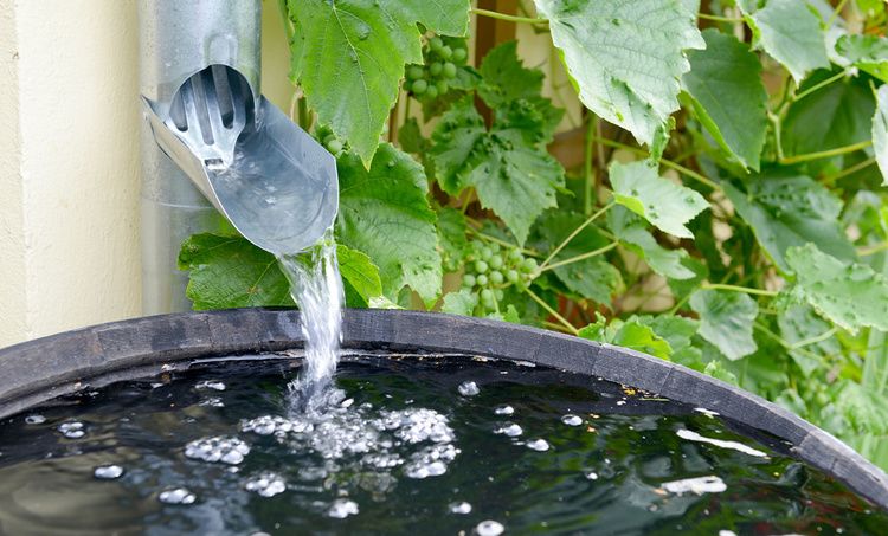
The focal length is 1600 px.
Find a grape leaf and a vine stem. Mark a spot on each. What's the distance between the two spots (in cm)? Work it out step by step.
Grape leaf: at (259, 273), depth ≈ 113.9 cm
Vine stem: at (662, 161), depth ≈ 152.7 cm
Gap across the image ≈ 35.7 cm
Depth gap = 152.7 − 113.9 = 38.8 cm
Distance = √(gap across the image² + depth gap²) = √(35.7² + 38.8²) = 52.7 cm
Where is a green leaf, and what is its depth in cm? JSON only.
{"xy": [391, 220], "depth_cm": 118.5}
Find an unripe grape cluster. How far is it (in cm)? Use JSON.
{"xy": [496, 272], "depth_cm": 137.6}
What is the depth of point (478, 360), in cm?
104.6
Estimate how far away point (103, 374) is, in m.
0.985
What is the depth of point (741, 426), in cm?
98.6
